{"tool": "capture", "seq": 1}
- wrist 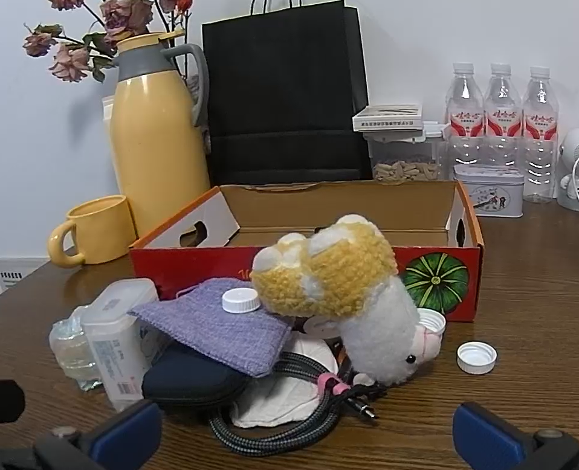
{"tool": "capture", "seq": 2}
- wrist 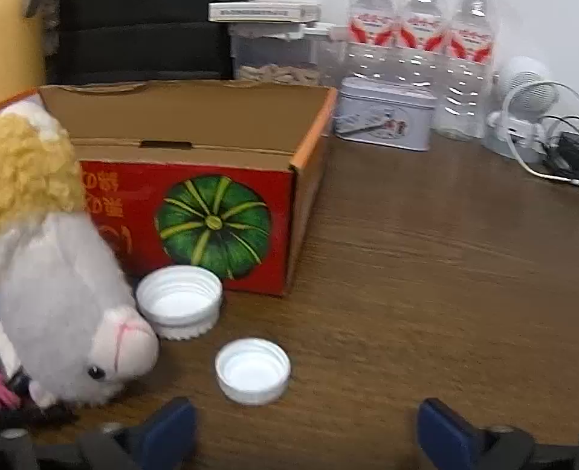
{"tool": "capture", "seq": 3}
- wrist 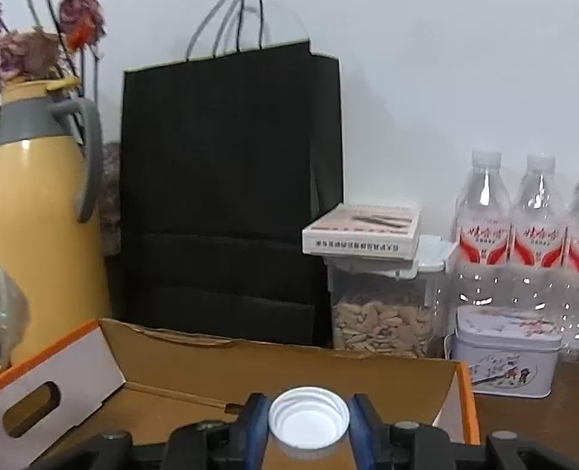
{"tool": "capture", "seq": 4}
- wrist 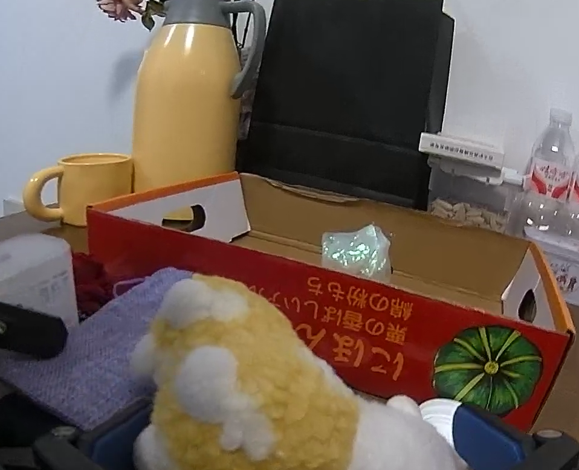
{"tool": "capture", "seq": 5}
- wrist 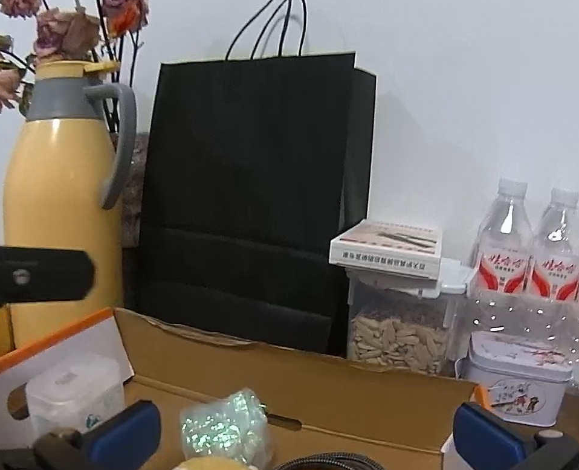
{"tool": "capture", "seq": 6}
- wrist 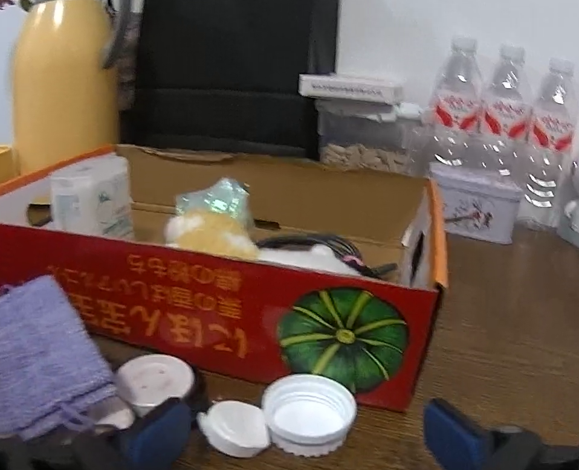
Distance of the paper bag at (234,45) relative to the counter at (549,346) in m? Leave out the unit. 0.468
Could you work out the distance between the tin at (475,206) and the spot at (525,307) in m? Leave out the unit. 0.158
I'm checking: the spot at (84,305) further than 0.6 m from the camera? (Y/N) N
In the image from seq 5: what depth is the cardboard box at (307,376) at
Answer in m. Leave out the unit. 0.340
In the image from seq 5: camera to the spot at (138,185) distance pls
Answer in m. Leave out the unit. 0.540
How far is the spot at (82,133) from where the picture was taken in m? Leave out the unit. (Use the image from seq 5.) 0.420
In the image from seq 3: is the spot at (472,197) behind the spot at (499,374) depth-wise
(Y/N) Y
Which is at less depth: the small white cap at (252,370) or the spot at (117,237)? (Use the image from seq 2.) small white cap at (252,370)
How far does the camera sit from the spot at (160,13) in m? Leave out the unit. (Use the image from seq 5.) 0.620
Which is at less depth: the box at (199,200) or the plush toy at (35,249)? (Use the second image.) plush toy
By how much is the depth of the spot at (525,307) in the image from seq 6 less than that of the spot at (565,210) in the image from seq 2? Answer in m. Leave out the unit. 0.061
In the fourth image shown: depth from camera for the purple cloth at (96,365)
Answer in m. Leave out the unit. 0.171
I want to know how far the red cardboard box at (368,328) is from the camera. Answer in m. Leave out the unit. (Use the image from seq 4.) 0.239
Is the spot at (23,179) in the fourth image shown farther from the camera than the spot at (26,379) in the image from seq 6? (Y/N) Y
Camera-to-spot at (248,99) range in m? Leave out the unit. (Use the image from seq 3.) 0.447
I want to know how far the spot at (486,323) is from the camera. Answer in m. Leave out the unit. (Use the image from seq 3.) 0.398
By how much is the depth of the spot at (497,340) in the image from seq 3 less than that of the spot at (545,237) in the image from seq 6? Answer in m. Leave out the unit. 0.127
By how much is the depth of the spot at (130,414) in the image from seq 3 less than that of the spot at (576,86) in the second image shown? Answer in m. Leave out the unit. 0.155
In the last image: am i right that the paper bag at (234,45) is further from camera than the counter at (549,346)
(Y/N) Y
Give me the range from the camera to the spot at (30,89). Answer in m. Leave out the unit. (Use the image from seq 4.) 1.069
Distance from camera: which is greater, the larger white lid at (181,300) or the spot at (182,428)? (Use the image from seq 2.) larger white lid at (181,300)
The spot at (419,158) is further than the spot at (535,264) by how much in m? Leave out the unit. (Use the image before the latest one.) 0.085
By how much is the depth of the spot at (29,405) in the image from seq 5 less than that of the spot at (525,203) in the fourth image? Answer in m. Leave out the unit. 0.319
